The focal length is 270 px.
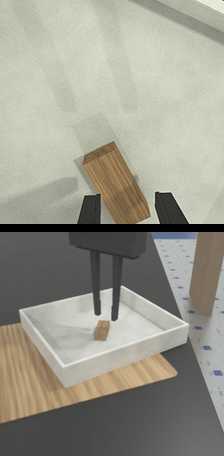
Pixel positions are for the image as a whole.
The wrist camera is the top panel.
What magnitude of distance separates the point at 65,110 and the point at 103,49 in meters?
0.044

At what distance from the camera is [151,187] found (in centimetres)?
17.8

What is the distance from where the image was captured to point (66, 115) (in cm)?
16.5

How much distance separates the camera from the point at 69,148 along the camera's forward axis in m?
0.170

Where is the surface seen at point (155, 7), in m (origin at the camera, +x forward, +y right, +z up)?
(0.150, 0.025, 0.060)

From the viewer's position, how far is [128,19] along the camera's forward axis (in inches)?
5.97

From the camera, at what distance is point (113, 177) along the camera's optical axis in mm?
159

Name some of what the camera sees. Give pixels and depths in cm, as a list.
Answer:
- block (116, 186): 16.0 cm
- tray (100, 83): 16.1 cm

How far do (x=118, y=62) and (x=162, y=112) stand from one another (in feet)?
0.138

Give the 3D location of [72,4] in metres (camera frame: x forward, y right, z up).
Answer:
(0.150, -0.023, 0.061)

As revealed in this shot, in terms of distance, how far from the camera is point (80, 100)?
16.3 centimetres

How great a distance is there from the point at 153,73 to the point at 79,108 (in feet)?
0.164

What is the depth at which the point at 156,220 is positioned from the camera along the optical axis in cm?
18.4

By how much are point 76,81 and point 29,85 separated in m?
0.028

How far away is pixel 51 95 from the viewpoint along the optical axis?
0.532 feet
